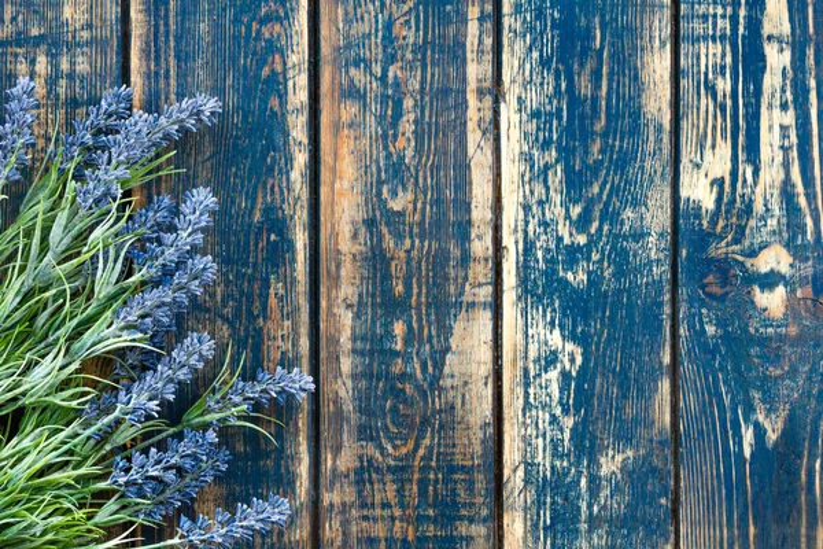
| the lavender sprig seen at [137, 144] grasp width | 0.03 meters. |
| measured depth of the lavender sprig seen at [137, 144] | 0.66 meters. |
